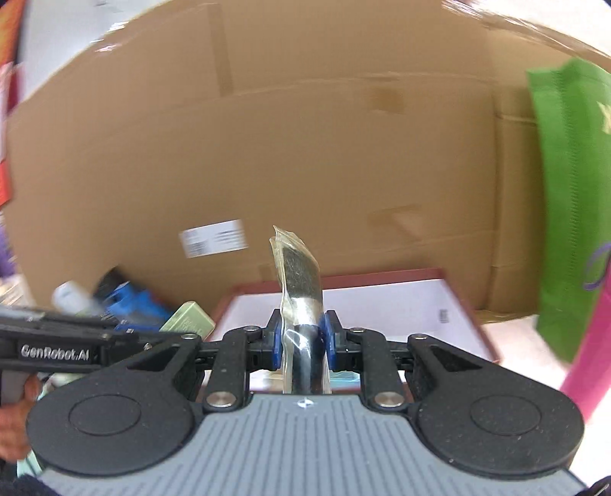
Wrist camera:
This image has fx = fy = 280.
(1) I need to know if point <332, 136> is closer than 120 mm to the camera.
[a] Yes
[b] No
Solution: b
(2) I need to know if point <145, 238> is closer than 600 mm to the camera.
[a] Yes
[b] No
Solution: a
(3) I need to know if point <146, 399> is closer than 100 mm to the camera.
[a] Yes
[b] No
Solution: a
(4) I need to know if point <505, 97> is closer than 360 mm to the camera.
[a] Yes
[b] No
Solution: a
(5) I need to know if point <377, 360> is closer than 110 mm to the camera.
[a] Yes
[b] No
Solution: a
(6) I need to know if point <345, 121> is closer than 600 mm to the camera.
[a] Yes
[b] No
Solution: a
